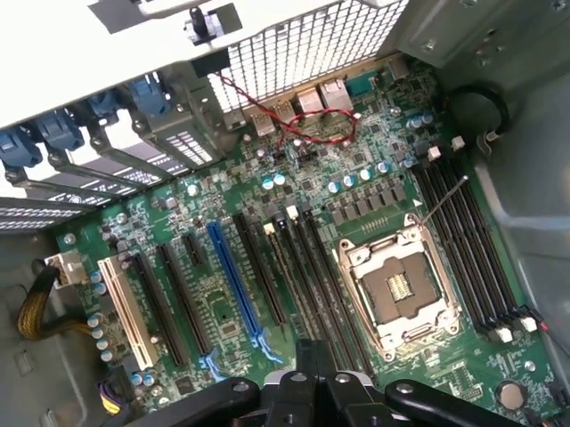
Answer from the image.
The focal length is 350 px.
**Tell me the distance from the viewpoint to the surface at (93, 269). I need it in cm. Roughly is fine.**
27cm

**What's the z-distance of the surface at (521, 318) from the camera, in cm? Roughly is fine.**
26cm

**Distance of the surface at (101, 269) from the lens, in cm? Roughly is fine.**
25cm

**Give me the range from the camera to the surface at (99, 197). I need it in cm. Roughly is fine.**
24cm

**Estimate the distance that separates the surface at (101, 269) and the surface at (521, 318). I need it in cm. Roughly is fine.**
31cm

